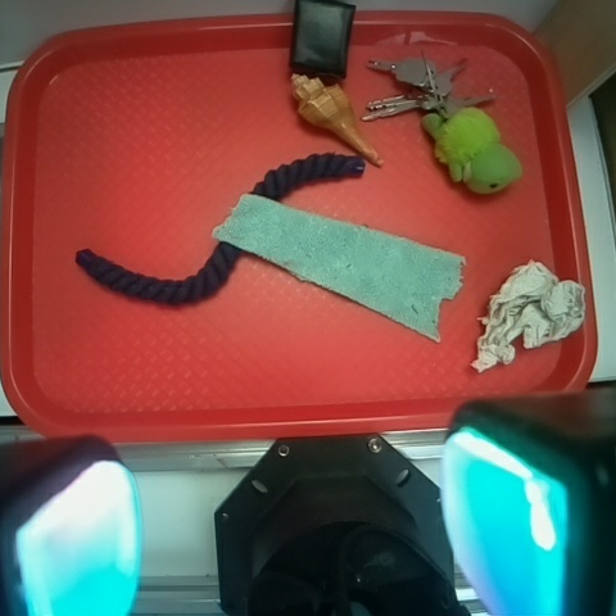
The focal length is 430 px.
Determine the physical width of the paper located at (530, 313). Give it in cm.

A grasp on the paper located at (530, 313) requires a jaw opening of about 6.6 centimetres.

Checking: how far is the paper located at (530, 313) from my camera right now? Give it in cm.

In this image, the depth of the paper located at (530, 313) is roughly 27.1 centimetres.

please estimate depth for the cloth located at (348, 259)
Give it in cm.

Looking through the camera, the cloth located at (348, 259) is about 29.0 centimetres away.

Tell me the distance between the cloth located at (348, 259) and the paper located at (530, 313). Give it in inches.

Straight-line distance, the cloth located at (348, 259) to the paper located at (530, 313): 4.9 inches.

